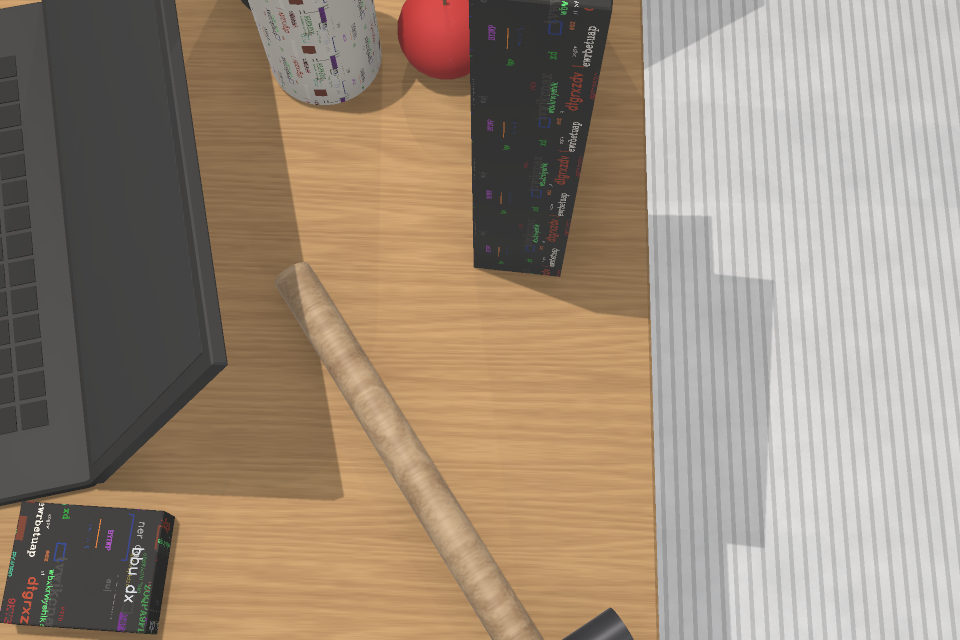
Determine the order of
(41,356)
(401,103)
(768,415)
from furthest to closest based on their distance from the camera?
(768,415) > (401,103) > (41,356)

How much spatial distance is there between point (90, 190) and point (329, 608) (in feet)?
0.944

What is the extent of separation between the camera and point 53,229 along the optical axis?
714mm

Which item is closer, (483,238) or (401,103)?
(483,238)

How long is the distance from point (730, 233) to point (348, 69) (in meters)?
0.809

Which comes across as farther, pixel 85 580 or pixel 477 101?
pixel 85 580

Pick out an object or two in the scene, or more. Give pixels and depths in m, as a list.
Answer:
- box (88, 568): 0.634 m

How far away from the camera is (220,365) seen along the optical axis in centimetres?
50.4

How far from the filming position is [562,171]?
57.0 cm

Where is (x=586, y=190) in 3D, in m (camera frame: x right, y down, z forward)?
(0.071, -0.086, 0.736)

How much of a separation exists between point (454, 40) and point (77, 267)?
0.911ft

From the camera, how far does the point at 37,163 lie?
729 mm

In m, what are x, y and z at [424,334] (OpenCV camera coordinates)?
(-0.035, 0.009, 0.704)

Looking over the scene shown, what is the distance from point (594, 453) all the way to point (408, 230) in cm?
19.0

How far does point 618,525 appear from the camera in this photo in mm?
666

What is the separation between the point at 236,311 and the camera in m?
0.709

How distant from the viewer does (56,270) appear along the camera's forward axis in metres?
0.705

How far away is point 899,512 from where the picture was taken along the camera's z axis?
1303 mm
